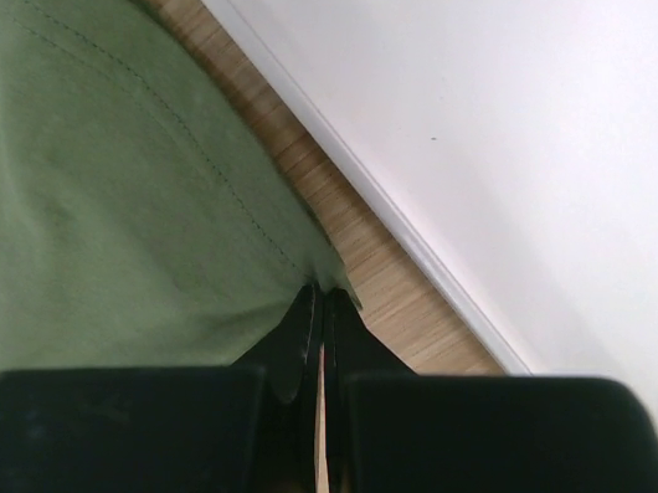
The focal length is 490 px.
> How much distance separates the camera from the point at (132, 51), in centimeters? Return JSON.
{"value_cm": 14.0}
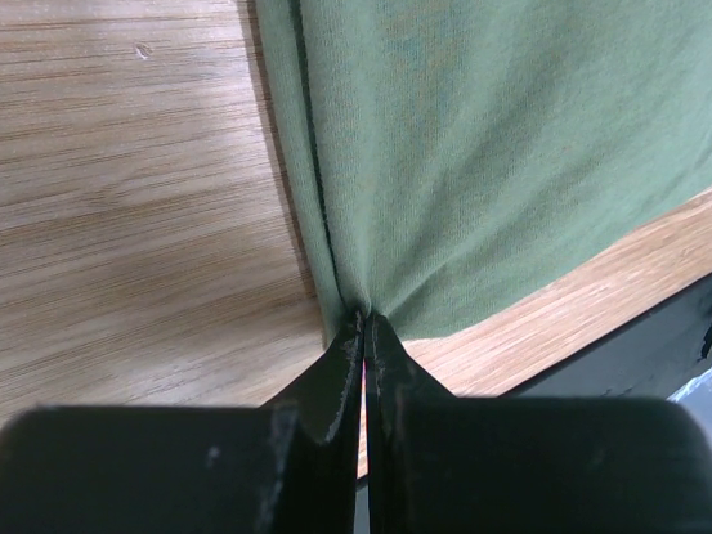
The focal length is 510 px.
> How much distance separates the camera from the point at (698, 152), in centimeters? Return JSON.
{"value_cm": 21.9}
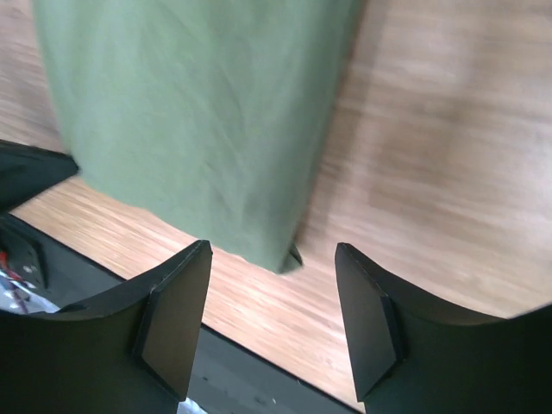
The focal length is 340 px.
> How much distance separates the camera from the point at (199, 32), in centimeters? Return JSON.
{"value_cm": 17.4}
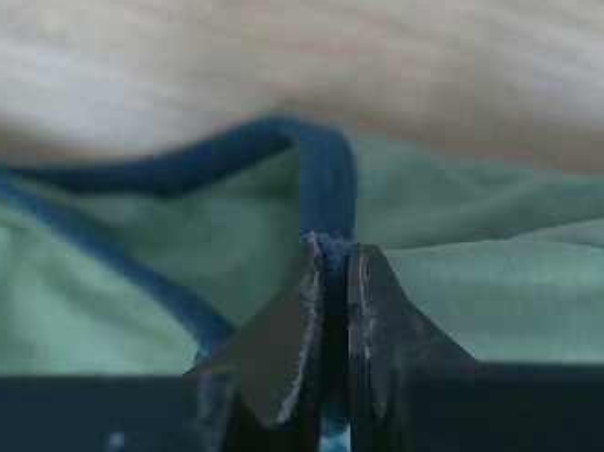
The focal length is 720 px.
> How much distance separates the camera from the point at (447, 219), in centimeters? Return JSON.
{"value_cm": 21.0}
